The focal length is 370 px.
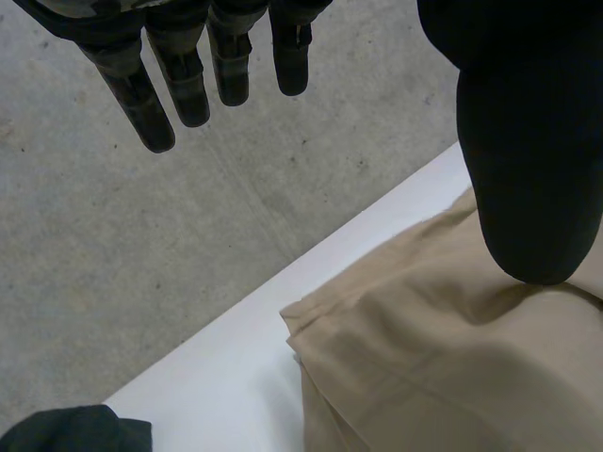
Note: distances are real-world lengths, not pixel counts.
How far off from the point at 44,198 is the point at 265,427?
485 mm

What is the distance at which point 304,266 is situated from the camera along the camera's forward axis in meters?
0.595

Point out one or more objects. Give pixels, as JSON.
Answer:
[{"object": "beige cloth", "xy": [443, 358]}]

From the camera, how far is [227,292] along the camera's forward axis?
24.73 inches

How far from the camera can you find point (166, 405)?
1.343 ft

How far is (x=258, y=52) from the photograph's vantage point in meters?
0.639

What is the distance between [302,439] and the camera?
0.237m

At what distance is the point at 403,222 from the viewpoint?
1.615ft

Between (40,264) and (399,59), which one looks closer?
(40,264)

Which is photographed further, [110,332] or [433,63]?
[433,63]

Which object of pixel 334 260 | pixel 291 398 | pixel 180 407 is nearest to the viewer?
pixel 291 398

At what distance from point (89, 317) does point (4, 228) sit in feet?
0.575

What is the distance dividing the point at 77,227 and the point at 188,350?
25.1 cm

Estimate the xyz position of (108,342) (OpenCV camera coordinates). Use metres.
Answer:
(-0.301, 0.176, 0.571)

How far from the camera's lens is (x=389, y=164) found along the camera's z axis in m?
0.724

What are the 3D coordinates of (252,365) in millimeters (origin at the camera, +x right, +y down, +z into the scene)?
(-50, 138, 371)

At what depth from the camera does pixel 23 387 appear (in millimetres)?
537

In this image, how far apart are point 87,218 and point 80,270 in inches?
3.13
